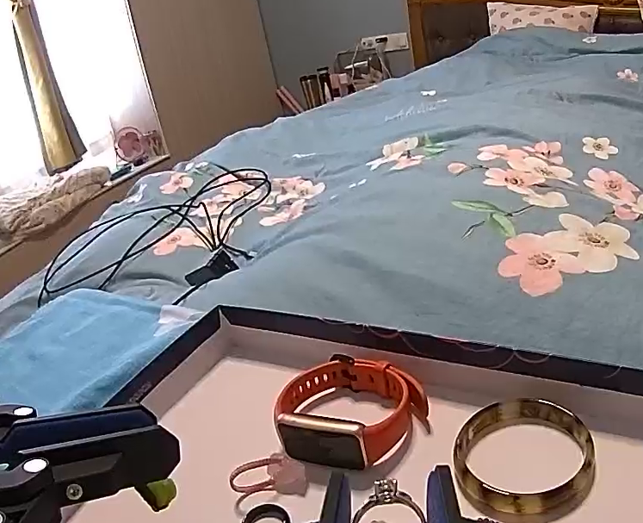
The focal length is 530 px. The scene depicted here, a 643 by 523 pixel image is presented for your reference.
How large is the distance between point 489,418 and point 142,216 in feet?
2.842

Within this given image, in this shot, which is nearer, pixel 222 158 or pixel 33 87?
pixel 222 158

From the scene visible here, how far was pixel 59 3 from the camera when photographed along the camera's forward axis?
2153 millimetres

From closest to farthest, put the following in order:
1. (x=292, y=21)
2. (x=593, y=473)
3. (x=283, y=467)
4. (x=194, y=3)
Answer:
(x=593, y=473) → (x=283, y=467) → (x=194, y=3) → (x=292, y=21)

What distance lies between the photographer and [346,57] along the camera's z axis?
8.413 feet

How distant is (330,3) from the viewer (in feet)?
8.203

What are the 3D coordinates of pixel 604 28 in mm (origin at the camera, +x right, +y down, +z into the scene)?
(1003, -922, 1641)

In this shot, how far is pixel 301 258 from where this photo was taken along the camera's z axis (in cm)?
56.2

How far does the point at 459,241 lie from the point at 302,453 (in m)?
0.321

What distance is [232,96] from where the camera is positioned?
8.923 feet

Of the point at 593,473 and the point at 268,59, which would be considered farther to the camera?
the point at 268,59

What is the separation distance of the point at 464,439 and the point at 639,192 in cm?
56.5

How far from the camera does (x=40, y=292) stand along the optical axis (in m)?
0.891

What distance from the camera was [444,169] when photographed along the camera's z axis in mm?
648

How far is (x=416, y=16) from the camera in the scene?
2.186 metres

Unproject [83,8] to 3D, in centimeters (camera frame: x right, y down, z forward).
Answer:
(-119.3, -129.8, 223.5)

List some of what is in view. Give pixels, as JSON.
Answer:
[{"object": "silver ring", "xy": [387, 520]}]

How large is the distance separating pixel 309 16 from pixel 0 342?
8.409 feet
